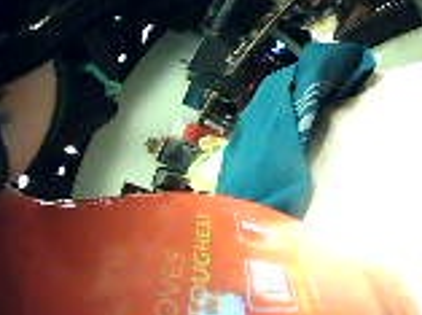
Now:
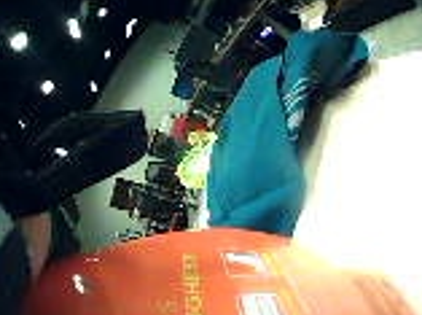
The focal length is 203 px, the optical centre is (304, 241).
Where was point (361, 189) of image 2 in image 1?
[366, 186]
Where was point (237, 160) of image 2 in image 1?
[249, 159]
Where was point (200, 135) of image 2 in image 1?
[211, 141]
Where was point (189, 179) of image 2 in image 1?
[198, 181]
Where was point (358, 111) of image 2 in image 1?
[365, 115]
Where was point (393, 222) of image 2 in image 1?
[397, 213]
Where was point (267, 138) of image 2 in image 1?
[278, 139]
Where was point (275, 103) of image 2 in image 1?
[287, 107]
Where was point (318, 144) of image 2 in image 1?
[326, 146]
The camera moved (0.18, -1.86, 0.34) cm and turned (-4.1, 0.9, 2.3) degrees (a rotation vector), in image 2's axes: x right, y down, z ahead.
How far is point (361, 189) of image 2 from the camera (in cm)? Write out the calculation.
Same point in image 1: (366, 186)
Lens distortion: small
With the camera's turn undone = (366, 186) rotated by (4.1, -0.9, -2.3) degrees = (361, 168)
Parallax in y = 168 − 189 = -21 px
Pixels from centre = 168 − 241 = -73 px
Depth = (focal length × move down − pixels from centre × move ahead) ÷ parallax = (203 × (-1.86) − (-73) × 0.34) ÷ (-21) = (-377.58 − (-24.82)) ÷ (-21) = -352.76 ÷ (-21) = 16.8 cm
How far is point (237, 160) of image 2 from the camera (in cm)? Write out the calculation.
Same point in image 1: (249, 159)
Lens distortion: too large to triangulate
Depth by eye ≈ 23.7 cm
